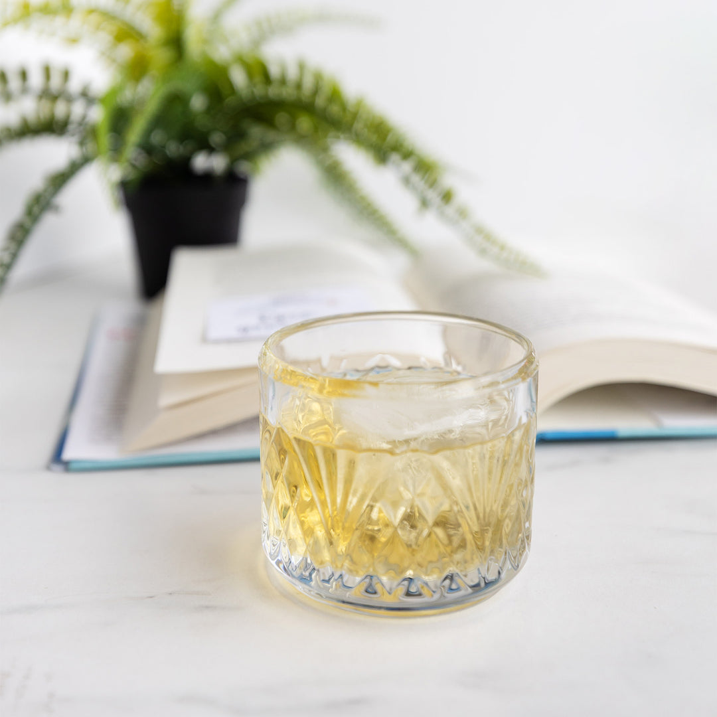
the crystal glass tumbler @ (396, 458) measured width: 8.1 cm.
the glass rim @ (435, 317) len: 8.5 cm.
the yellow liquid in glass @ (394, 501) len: 8.0 cm.
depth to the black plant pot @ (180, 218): 69.4 cm.
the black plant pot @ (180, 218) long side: 7.4 cm.
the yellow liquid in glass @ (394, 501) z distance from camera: 36.0 cm.
